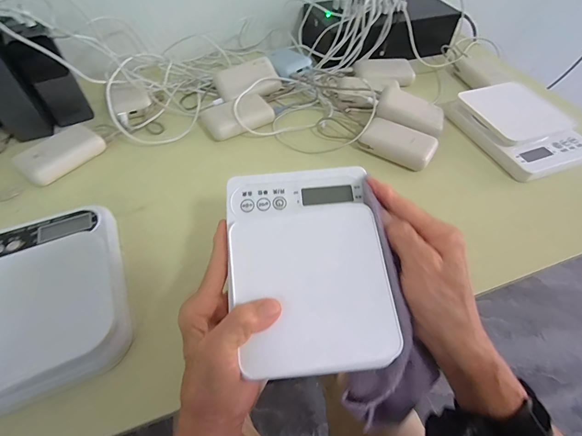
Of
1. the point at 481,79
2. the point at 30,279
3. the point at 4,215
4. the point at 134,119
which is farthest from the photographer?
the point at 481,79

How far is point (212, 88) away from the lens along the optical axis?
1.787 ft

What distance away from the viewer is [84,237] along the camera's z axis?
0.333 metres

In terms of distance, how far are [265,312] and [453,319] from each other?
0.450 ft

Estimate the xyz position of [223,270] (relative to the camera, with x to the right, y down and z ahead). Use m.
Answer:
(-0.057, 0.045, 0.267)

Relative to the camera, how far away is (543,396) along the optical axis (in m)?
0.929

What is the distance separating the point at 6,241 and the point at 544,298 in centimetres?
146.7

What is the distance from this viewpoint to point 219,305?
262mm

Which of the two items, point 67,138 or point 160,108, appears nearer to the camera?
point 67,138

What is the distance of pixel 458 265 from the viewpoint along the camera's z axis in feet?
0.783

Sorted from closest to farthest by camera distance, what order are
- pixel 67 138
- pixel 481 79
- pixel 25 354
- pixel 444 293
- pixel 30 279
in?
1. pixel 444 293
2. pixel 25 354
3. pixel 30 279
4. pixel 67 138
5. pixel 481 79

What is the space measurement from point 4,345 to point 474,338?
37.3 cm

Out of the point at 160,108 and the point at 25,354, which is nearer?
the point at 25,354

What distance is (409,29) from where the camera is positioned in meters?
0.547

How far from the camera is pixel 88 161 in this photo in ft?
1.436

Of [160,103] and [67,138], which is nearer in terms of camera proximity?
[67,138]

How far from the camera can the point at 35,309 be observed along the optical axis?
0.927 ft

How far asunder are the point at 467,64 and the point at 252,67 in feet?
1.313

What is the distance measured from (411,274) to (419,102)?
1.135ft

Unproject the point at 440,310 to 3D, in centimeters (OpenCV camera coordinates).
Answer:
(11.0, 6.9, 23.3)

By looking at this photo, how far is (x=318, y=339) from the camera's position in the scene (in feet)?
0.827

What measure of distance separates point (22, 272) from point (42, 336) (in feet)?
0.238

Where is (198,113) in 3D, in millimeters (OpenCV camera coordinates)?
(-148, -169, 508)
